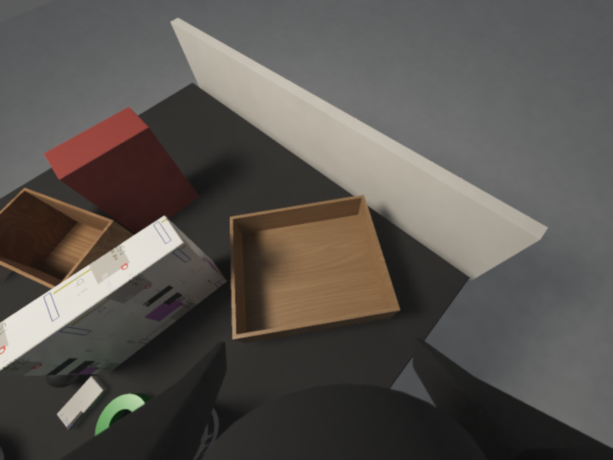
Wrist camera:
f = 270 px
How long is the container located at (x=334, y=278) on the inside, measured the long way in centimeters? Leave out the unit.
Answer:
20
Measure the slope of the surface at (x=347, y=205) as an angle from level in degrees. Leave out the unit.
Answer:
90
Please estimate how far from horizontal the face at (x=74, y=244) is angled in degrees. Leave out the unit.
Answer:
0
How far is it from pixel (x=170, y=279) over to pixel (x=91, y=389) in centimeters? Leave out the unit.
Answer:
20
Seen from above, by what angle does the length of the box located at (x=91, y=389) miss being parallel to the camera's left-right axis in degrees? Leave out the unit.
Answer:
55
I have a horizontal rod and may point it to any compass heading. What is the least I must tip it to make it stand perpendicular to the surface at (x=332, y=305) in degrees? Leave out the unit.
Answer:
90
